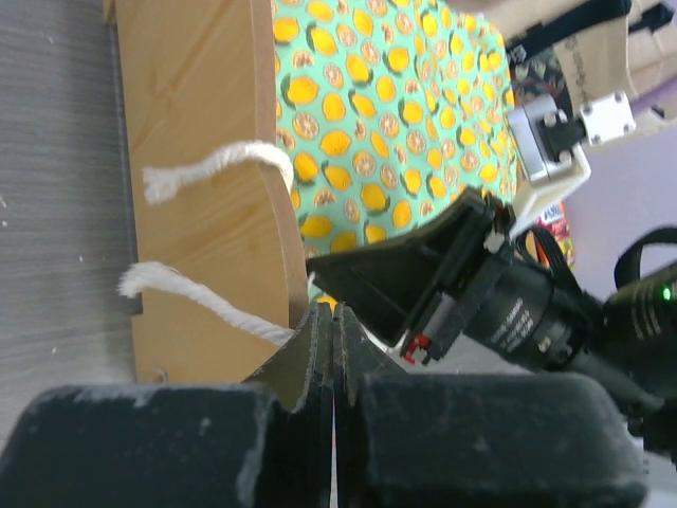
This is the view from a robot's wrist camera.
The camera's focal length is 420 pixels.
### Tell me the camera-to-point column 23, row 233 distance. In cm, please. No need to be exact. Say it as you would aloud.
thirty-one centimetres

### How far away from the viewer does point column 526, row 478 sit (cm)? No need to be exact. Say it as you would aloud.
three centimetres

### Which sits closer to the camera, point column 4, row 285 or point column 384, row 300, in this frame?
point column 384, row 300

